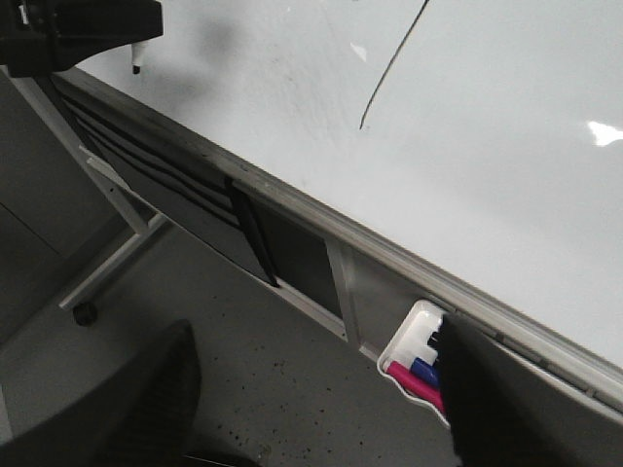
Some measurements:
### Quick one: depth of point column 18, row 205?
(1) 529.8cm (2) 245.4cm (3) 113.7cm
3

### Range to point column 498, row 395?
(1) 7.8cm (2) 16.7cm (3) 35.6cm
1

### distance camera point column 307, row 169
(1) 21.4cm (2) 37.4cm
2

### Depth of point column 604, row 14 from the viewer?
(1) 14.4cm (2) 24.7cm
2

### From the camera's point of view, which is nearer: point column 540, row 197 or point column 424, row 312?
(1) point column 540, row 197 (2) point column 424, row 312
1

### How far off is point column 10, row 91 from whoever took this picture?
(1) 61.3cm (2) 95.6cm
2

